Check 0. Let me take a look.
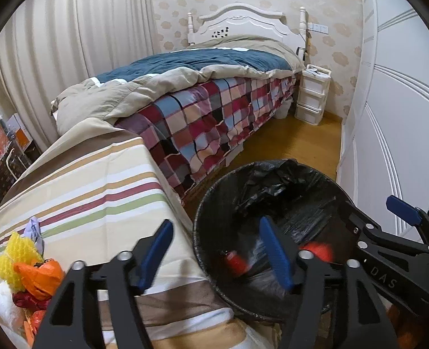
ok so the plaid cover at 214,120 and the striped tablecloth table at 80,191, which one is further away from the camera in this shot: plaid cover
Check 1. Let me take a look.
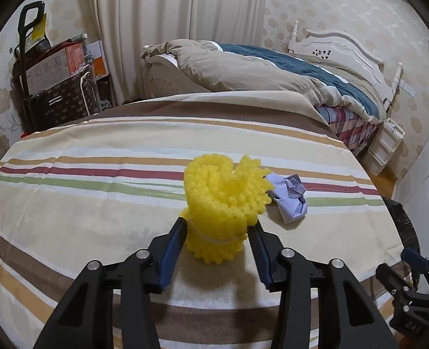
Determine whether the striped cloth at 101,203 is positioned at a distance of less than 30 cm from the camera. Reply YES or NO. YES
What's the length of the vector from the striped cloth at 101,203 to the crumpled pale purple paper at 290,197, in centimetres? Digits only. 18.2
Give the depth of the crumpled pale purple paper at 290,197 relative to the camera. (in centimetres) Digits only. 14.9
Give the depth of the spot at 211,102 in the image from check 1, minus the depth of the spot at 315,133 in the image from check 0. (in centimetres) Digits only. -112.8
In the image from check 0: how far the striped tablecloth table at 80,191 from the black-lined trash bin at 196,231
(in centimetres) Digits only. 17.5
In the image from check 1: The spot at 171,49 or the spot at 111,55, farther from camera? spot at 111,55
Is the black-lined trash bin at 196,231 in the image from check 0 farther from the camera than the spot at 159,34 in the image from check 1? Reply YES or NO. NO
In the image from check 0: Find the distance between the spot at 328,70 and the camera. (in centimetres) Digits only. 128.4
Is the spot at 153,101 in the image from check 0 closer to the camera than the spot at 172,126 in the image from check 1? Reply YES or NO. NO
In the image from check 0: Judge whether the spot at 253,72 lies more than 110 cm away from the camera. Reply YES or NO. NO
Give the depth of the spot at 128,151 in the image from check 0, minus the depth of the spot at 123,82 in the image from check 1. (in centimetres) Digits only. -115.4
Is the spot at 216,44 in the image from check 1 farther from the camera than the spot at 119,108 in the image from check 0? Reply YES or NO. YES
